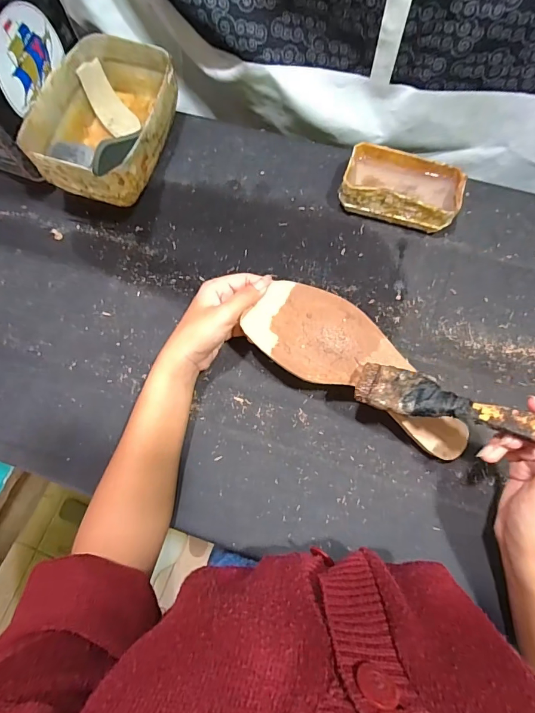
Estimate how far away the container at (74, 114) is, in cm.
44.2
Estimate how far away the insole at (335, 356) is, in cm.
35.9
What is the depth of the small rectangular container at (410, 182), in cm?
43.2
